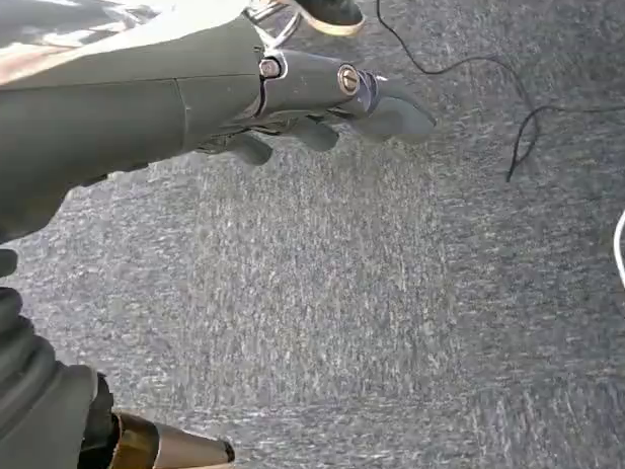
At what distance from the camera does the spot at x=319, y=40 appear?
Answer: 112.1 centimeters
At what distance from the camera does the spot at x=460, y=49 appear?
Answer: 98.2 centimeters
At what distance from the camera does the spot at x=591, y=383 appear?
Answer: 64.9 centimeters
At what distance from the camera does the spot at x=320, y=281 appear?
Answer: 85.1 centimeters
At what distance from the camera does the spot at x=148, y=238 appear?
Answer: 102.0 centimeters
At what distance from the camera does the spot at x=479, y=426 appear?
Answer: 67.2 centimeters
